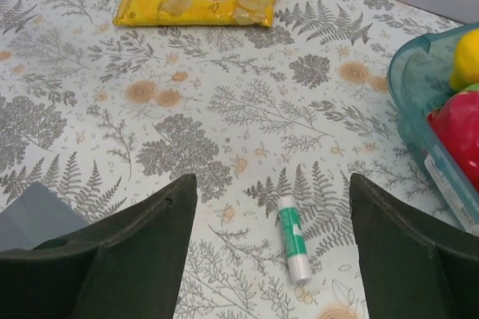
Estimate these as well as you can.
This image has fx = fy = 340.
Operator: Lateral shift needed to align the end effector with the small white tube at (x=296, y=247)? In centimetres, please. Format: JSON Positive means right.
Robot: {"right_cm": 2.0}
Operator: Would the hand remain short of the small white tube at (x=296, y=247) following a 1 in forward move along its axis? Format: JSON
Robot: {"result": true}
